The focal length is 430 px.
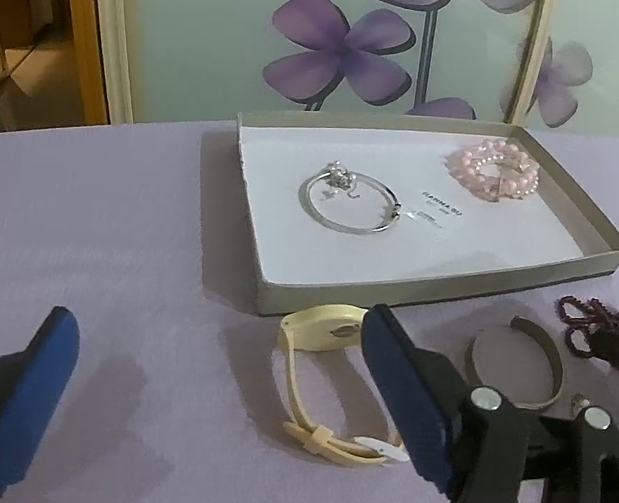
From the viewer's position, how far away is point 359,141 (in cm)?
37.2

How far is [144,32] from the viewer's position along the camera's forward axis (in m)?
0.577

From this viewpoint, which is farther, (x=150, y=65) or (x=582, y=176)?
(x=150, y=65)

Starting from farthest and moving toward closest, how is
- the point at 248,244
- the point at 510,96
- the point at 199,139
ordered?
the point at 510,96 > the point at 199,139 > the point at 248,244

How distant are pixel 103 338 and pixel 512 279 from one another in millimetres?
242

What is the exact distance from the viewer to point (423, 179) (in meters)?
0.348

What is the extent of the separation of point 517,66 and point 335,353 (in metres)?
0.828

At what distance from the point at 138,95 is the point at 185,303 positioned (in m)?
0.555

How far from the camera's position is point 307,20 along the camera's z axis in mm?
630

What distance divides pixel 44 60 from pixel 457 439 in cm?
320.0

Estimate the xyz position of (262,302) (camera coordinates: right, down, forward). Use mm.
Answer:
(-24, 26, 223)

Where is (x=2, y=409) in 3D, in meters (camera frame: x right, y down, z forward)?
(-0.055, 0.032, 0.062)

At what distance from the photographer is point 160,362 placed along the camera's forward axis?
199mm

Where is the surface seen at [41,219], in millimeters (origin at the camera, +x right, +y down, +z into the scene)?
(-182, -18, 254)

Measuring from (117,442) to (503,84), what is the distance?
919 mm

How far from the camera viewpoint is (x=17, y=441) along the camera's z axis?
0.211 ft

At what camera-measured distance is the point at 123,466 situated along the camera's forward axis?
0.157 meters

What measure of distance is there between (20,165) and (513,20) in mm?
863

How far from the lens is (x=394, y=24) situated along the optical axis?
0.668m

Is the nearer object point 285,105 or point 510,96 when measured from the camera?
point 285,105

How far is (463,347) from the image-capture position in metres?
0.233

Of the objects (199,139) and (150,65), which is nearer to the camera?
(199,139)

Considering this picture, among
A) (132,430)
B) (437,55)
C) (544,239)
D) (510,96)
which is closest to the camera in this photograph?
(132,430)
